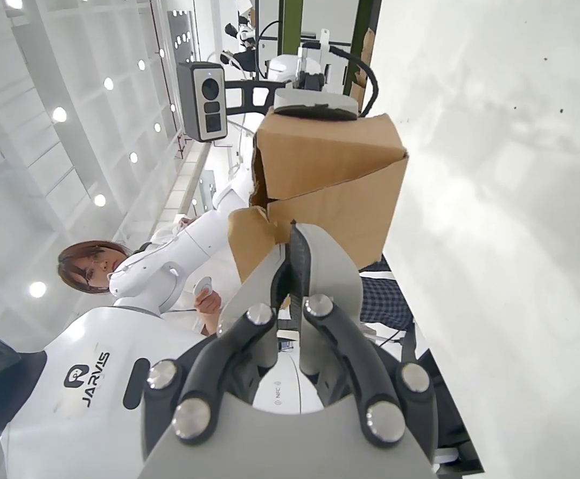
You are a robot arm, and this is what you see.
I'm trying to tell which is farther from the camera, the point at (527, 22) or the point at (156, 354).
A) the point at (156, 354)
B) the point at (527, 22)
A)
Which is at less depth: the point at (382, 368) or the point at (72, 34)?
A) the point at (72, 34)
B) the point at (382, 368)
B)
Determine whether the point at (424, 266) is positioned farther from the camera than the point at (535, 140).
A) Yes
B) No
A)
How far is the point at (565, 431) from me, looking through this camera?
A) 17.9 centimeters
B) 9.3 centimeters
A)
